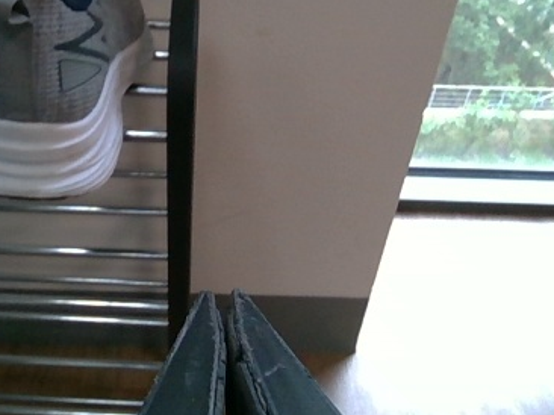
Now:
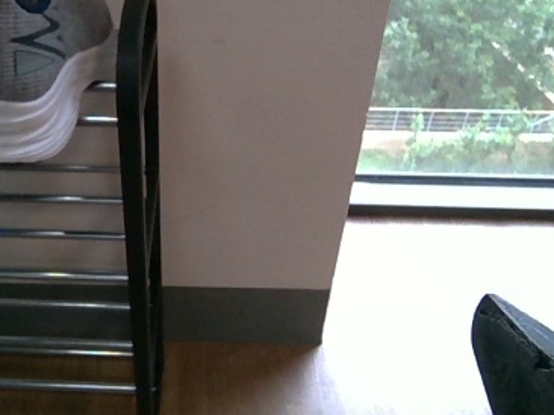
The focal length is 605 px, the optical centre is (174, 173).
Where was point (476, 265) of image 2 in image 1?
[486, 255]
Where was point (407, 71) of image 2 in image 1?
hidden
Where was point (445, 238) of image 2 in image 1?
[455, 226]
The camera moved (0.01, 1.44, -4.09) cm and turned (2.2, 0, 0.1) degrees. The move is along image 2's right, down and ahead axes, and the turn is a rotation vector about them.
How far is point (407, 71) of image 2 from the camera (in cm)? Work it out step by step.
Same point in image 1: hidden, so can't triangulate
Estimated depth ≈ 109.7 cm
